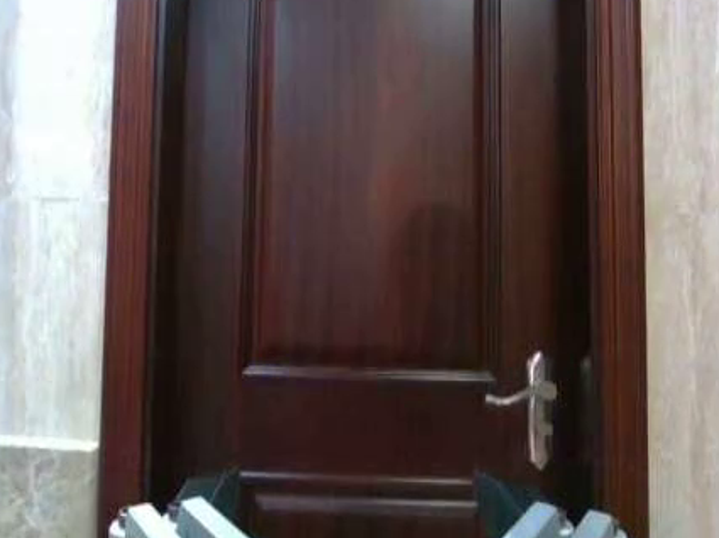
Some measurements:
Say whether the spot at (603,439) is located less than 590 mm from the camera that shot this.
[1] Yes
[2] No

[2]

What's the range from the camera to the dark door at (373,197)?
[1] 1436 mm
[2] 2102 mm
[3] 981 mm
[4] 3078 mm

[3]

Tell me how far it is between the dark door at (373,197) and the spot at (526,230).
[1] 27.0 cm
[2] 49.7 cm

[1]

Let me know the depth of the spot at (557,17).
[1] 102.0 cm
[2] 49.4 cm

[1]

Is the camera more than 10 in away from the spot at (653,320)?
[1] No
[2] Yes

[2]

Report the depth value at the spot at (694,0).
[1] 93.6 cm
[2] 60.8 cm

[1]

